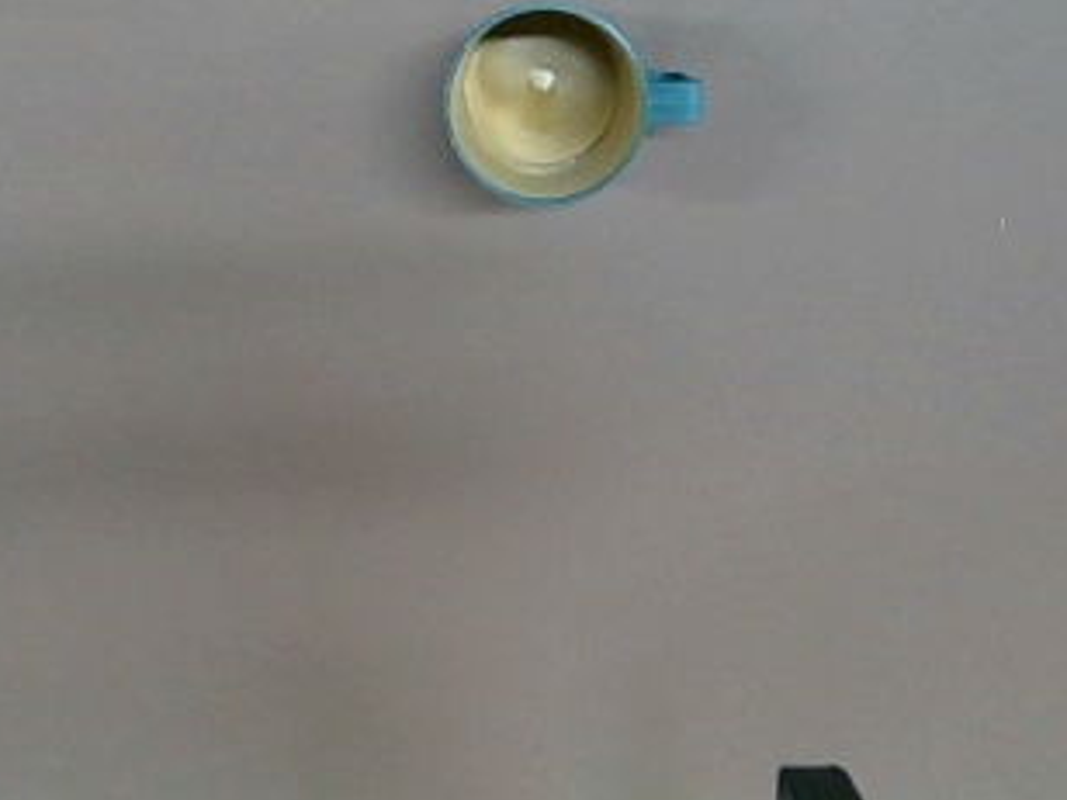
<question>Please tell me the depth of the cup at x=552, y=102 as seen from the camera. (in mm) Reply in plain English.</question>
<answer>In camera coordinates, the cup at x=552, y=102 has a depth of 633 mm.</answer>
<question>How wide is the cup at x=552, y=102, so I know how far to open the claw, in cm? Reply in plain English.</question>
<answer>Edge to edge, the cup at x=552, y=102 spans 9.1 cm.</answer>
